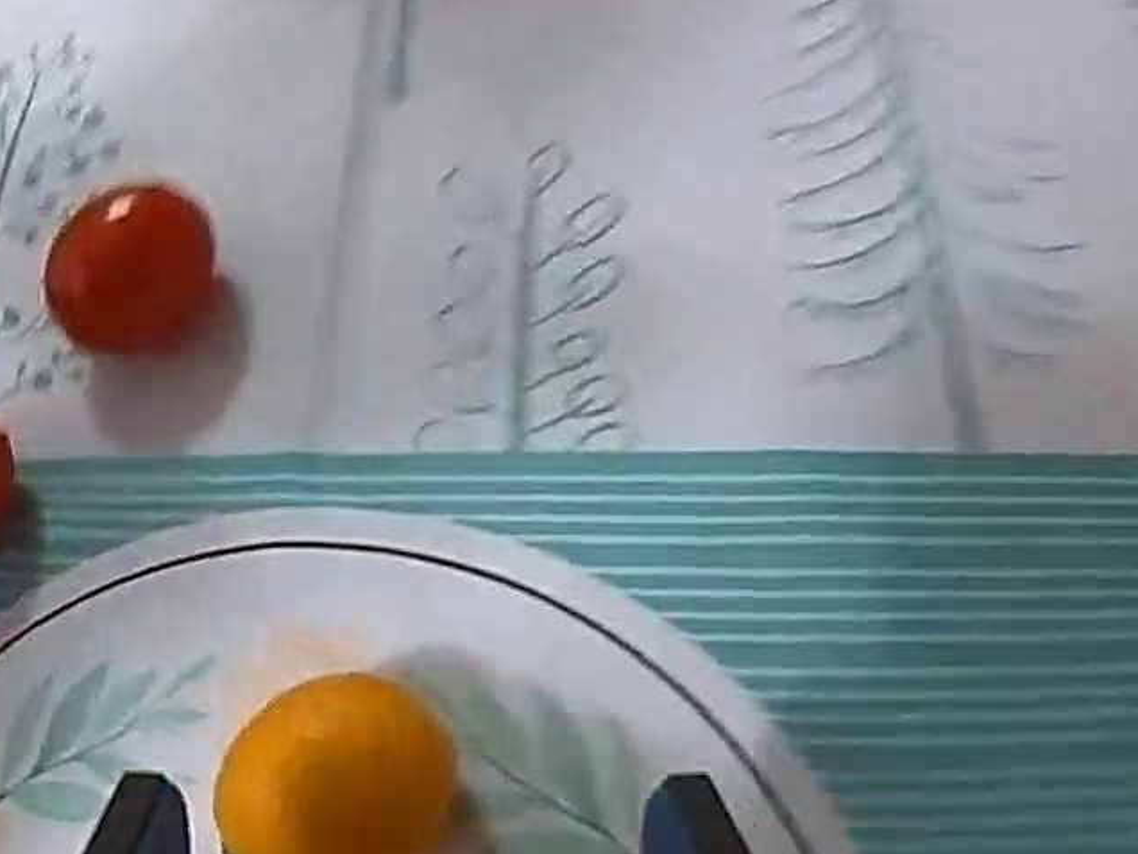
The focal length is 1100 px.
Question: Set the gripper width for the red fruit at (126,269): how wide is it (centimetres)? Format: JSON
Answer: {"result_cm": 3.3}

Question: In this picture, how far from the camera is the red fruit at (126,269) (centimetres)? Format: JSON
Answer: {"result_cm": 19.5}

